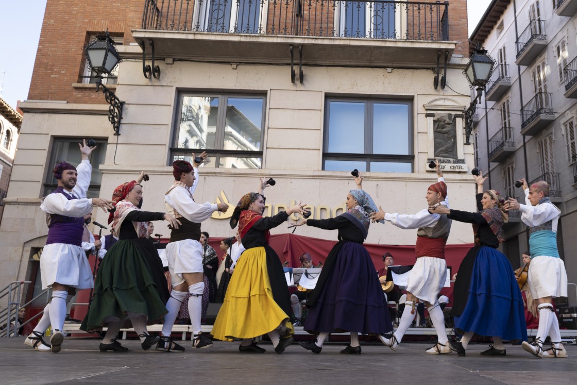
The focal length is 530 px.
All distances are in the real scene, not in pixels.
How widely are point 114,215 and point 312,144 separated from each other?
747cm

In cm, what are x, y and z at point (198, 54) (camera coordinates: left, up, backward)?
(226, 343, -1320)

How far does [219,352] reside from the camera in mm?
5488

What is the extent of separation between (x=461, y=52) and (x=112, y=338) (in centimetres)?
1114

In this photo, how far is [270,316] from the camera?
538 centimetres

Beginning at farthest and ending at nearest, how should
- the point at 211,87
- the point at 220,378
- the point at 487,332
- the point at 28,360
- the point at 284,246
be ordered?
the point at 211,87, the point at 284,246, the point at 487,332, the point at 28,360, the point at 220,378

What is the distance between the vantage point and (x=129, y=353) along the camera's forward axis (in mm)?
5195

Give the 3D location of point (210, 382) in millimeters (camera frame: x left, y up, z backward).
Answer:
(420, -1028, -2865)

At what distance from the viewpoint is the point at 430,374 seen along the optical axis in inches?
134

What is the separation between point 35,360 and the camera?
4.25 meters

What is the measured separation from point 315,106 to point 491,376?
1013cm

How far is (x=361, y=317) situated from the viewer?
555 cm

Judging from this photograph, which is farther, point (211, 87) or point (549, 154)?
point (549, 154)

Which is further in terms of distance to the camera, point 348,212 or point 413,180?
point 413,180

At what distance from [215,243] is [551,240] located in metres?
7.11

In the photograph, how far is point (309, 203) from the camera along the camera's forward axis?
12109 mm

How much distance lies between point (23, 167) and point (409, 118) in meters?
10.3

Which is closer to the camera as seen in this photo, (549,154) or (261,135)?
(261,135)

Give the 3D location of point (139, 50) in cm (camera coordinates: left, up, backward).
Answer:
(373, 355, -1321)

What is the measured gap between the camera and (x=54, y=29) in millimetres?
15750

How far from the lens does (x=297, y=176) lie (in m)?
12.3

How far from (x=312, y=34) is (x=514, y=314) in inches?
383

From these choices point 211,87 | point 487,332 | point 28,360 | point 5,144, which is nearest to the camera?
point 28,360
